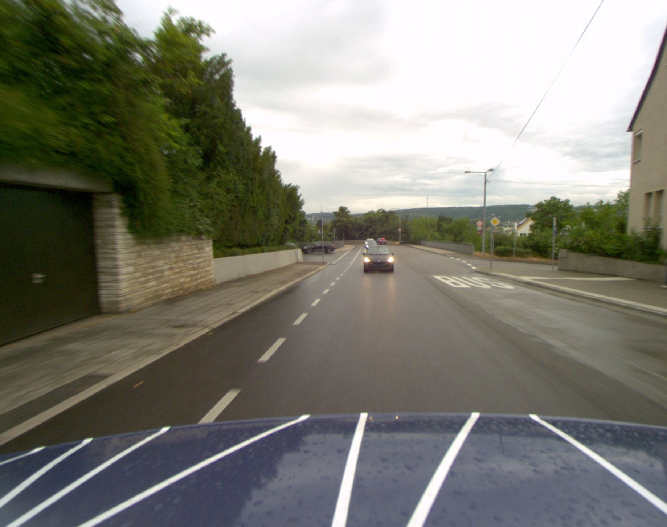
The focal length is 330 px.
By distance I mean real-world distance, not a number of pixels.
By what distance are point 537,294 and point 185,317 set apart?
10724mm

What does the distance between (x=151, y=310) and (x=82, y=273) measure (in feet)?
6.09

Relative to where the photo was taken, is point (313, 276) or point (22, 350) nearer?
point (22, 350)

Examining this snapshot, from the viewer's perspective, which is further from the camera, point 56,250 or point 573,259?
point 573,259

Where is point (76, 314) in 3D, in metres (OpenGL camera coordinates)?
(-5.00, -0.98, -7.10)

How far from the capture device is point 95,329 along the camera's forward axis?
7.02 metres

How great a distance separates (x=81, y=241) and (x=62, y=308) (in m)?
1.36

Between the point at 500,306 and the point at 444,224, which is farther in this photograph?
the point at 444,224

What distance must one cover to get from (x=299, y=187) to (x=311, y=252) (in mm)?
19232

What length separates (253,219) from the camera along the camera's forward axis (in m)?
16.7

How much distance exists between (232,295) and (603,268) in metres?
15.7

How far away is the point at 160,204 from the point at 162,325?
280cm

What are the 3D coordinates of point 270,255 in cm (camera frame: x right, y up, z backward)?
(-335, 46, -1890)

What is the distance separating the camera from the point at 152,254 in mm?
8691

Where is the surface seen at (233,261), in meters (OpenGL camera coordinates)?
(-3.98, 0.11, -13.96)

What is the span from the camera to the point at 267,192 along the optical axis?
17.7 meters

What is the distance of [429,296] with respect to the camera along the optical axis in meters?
10.0

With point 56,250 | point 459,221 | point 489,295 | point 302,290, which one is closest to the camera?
point 56,250

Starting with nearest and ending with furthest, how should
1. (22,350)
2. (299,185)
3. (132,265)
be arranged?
(22,350), (132,265), (299,185)

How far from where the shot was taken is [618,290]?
10213mm

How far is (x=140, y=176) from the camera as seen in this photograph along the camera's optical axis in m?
7.24

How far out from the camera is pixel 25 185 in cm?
569

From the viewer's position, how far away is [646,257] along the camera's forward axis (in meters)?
12.1
